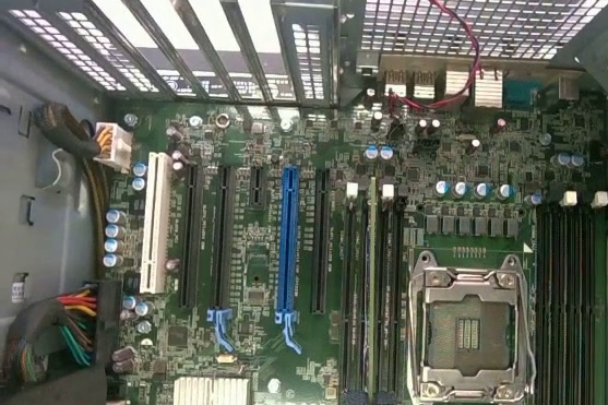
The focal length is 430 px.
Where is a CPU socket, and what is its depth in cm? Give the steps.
Position in the image: (469, 344)
Edge pixels: (469, 400), (471, 268)
Size in the image = sqrt((471 - 469)^2 + (400 - 268)^2) = 132 px
True size ≈ 8.3 cm
Distance from the camera = focal length * true size / size in the image = 430 * 8.3 / 132 = 27.0 cm
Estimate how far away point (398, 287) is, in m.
0.276
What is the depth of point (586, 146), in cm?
28.8
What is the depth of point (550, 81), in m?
0.272
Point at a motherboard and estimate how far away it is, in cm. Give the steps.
Position in the image: (309, 257)
Edge pixels: (125, 292), (604, 288)
Size in the image = sqrt((604 - 125)^2 + (292 - 288)^2) = 479 px
True size ≈ 30.9 cm
Distance from the camera = focal length * true size / size in the image = 430 * 30.9 / 479 = 27.7 cm
